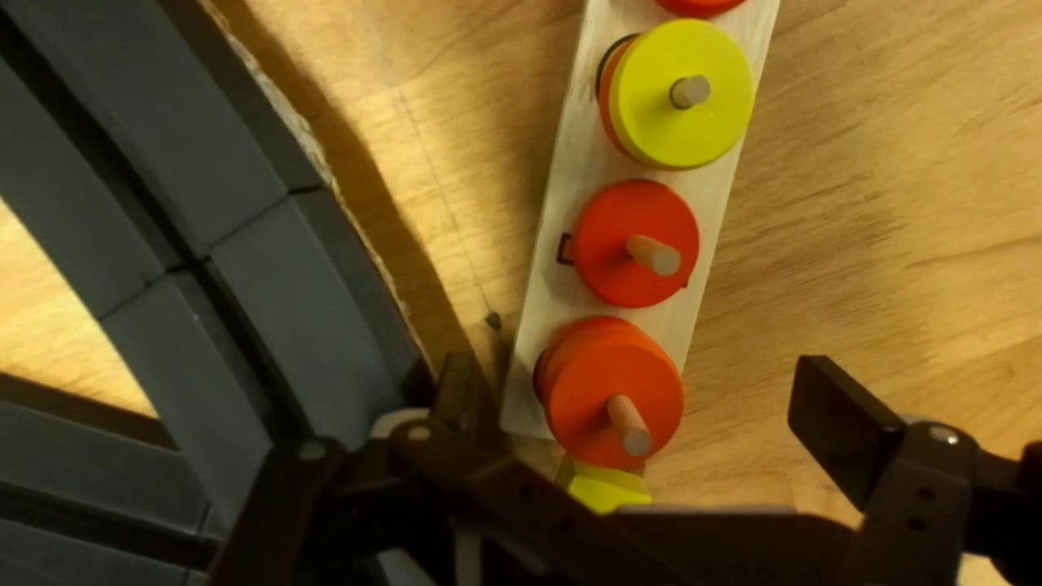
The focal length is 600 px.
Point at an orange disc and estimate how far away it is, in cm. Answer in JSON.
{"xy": [635, 208], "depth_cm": 16.6}
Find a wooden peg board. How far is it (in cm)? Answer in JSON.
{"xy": [591, 165], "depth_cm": 17.3}
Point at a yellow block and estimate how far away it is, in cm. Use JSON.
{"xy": [606, 489], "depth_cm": 17.6}
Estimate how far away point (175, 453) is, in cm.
18.4
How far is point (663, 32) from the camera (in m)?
0.15
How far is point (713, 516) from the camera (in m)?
0.10
